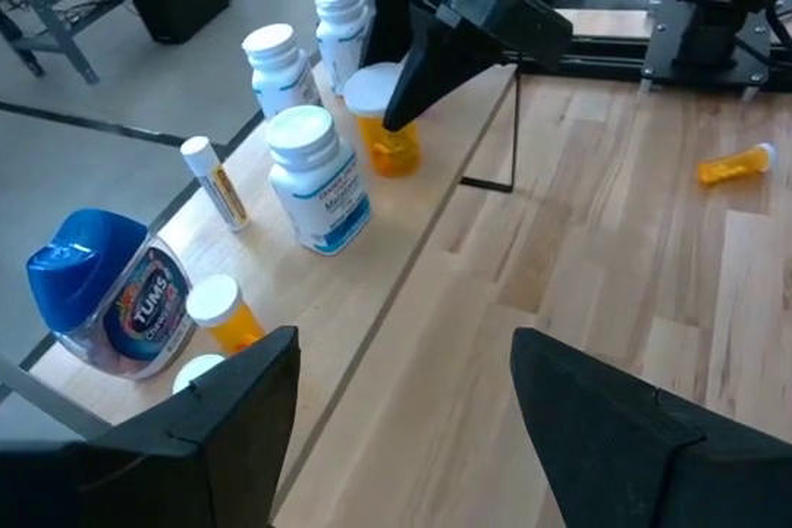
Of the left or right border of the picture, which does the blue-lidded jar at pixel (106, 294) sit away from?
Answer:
Right
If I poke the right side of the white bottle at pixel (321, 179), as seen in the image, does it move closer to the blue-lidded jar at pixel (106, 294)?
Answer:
Yes
